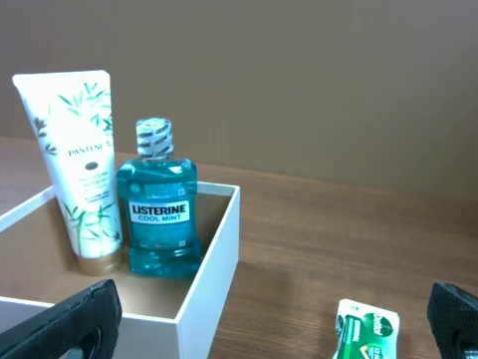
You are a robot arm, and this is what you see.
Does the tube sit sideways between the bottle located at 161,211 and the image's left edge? Yes.
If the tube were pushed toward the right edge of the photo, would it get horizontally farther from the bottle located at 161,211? No.
